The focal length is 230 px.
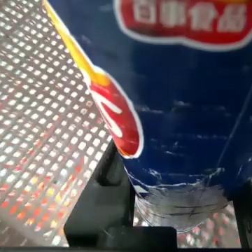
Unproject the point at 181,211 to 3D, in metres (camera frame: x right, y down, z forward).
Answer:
(0.021, 0.033, 0.085)

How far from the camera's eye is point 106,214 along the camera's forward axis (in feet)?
0.233

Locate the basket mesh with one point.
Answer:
(0, 120)

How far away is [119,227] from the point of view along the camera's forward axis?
66mm

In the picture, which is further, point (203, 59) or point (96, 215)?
point (96, 215)

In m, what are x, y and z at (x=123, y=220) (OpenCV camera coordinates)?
(-0.001, 0.028, 0.069)

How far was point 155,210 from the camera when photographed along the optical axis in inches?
3.55

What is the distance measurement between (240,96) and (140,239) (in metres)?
0.046

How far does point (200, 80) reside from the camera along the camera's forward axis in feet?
0.116

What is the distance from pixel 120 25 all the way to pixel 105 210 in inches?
2.21

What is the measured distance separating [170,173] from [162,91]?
0.097 feet

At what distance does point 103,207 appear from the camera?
0.239 feet

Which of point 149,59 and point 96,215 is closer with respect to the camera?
point 149,59

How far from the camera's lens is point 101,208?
0.073 m

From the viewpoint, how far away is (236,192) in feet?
0.246

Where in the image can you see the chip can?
(196,105)

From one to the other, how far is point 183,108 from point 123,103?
0.46 inches

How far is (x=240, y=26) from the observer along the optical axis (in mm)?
30
